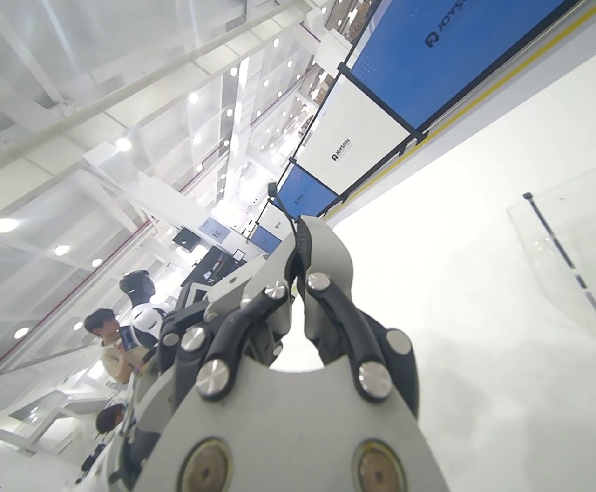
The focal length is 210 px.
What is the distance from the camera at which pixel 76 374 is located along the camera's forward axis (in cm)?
414.5

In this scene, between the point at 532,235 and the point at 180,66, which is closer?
the point at 532,235

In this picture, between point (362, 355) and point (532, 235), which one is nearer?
point (362, 355)

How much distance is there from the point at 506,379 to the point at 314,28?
6928mm

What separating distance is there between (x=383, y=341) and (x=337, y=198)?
3.014 metres

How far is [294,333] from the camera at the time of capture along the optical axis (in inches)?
19.93

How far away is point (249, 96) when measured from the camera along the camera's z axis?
16.536 ft

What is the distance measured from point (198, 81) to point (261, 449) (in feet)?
16.297

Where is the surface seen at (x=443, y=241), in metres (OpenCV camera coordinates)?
(0.180, 0.012, 0.278)

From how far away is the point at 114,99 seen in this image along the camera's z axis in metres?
3.217

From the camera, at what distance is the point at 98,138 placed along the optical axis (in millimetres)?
3076

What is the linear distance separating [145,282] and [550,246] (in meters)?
1.789

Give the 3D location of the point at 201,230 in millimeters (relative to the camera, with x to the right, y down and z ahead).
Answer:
(-2012, -25, 3855)

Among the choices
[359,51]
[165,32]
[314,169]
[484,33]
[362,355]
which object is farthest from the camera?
[165,32]

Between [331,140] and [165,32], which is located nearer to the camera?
[331,140]

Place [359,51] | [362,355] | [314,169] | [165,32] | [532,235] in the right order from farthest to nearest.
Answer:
[165,32] → [314,169] → [359,51] → [532,235] → [362,355]

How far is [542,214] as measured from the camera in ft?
0.625

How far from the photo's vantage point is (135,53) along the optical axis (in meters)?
3.232

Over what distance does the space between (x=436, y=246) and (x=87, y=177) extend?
5.003 meters

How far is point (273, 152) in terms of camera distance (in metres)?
6.122

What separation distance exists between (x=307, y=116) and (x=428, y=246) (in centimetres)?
670.8

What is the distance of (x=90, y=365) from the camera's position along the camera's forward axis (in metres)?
4.297

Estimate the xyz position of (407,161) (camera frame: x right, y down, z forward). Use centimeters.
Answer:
(97.7, -70.9, 206.8)
